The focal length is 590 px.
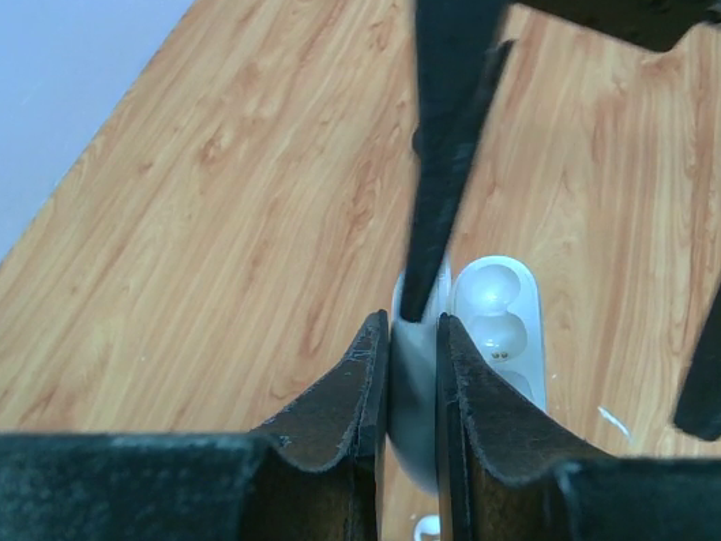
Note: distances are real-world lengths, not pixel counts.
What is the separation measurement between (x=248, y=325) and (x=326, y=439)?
461 millimetres

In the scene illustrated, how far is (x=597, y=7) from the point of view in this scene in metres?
0.122

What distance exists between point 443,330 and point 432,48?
63mm

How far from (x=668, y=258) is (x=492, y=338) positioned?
1.282 feet

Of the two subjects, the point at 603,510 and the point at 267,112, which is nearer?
the point at 603,510

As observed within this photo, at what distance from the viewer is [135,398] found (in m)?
0.513

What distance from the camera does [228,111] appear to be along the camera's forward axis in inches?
26.47

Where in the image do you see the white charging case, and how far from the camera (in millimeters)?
[500,320], 155 millimeters

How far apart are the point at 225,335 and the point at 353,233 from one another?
14.5 cm

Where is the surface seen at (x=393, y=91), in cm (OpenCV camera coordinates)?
(3.6, -19.4, 63.6)

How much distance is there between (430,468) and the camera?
12.6 cm

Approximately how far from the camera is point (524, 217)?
0.523 m

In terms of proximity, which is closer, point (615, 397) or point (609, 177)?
point (615, 397)

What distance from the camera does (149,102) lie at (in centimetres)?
70.5

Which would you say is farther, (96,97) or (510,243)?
(96,97)

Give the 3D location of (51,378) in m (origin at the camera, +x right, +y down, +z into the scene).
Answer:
(-0.267, 0.093, 0.540)

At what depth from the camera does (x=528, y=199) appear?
0.532 meters

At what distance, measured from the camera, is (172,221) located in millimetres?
606
